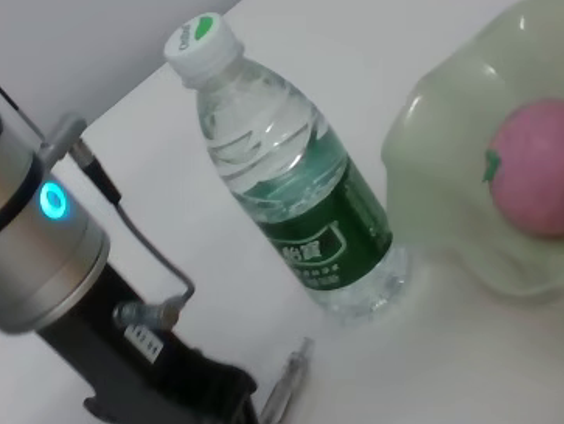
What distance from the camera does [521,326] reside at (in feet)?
1.451

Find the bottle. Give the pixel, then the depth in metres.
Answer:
(295, 198), 0.448 metres

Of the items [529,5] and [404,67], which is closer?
[529,5]

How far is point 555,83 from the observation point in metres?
0.523

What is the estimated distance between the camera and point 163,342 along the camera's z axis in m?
0.396

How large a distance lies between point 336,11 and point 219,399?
1.502 ft

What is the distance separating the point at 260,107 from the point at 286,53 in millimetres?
345

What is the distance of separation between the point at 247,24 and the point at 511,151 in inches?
17.74

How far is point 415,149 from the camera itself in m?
0.502

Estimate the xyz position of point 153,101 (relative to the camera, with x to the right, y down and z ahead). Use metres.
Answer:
(-0.115, -0.099, 0.836)

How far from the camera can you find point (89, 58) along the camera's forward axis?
874 millimetres

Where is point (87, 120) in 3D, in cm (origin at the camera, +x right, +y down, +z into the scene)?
(-18.7, -8.8, 90.2)

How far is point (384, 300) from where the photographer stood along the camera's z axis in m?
0.493

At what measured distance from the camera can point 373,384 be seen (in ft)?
1.521

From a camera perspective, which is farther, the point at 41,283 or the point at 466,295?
the point at 466,295

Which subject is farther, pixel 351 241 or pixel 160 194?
pixel 160 194

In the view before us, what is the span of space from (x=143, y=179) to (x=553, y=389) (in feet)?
1.347

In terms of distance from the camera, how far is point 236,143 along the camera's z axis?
17.31 inches
